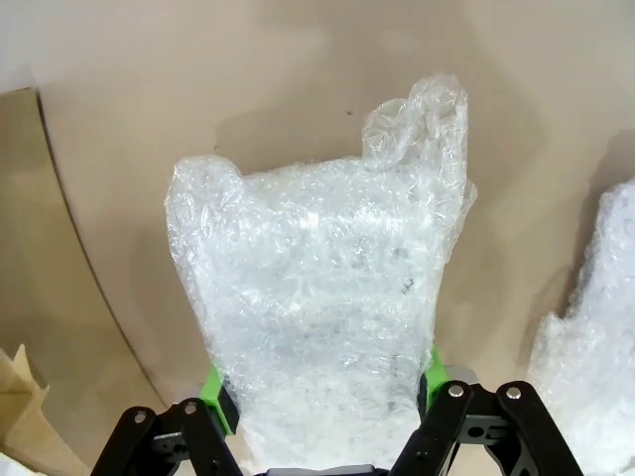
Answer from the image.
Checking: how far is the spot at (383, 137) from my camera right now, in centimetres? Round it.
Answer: 10
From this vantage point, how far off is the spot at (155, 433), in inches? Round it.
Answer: 3
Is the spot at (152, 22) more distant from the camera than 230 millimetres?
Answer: nope
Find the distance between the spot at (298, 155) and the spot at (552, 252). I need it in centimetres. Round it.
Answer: 13
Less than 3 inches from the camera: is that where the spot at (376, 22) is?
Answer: nope
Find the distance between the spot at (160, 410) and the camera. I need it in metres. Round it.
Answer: 0.22
